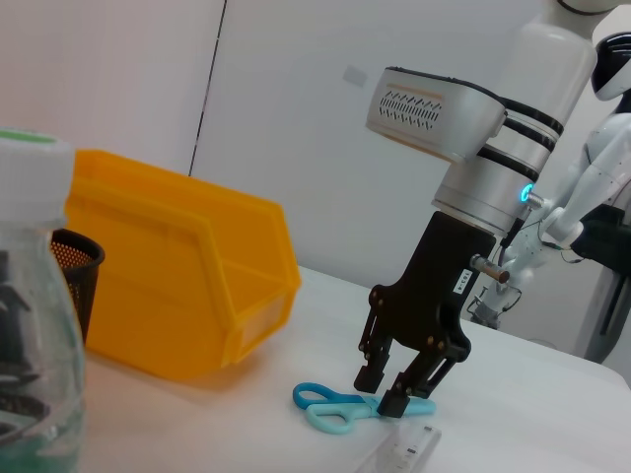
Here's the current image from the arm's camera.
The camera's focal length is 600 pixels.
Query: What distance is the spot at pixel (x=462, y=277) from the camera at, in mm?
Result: About 409 millimeters
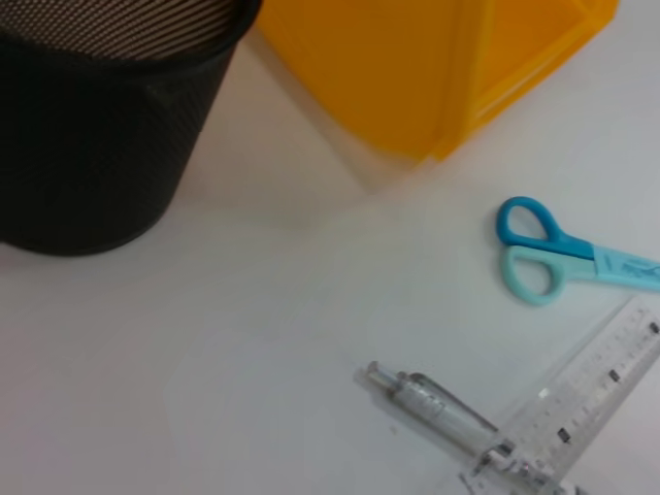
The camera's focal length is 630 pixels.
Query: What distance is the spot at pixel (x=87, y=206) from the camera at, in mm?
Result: About 189 millimeters
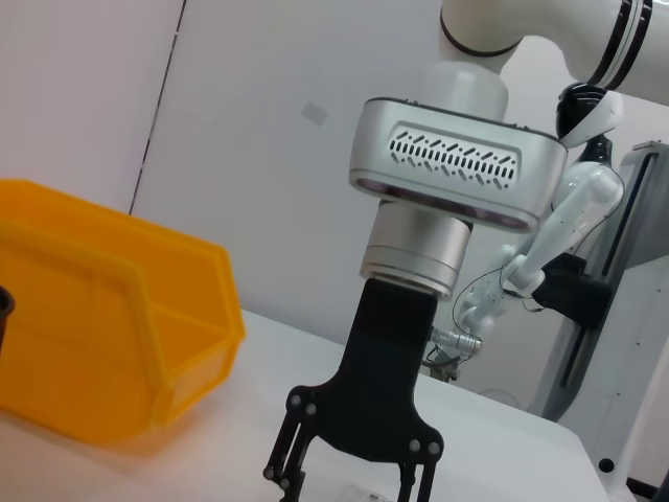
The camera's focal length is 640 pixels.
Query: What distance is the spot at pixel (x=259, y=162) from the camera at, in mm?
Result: About 793 millimeters
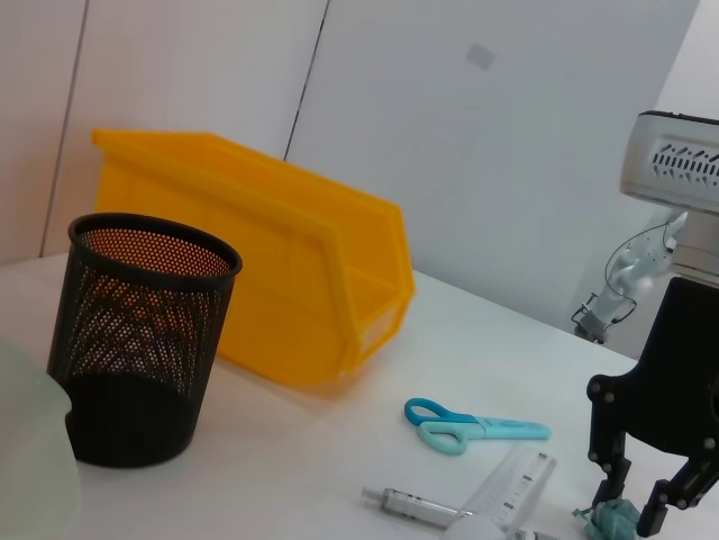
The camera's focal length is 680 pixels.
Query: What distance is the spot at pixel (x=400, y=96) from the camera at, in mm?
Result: About 820 millimeters
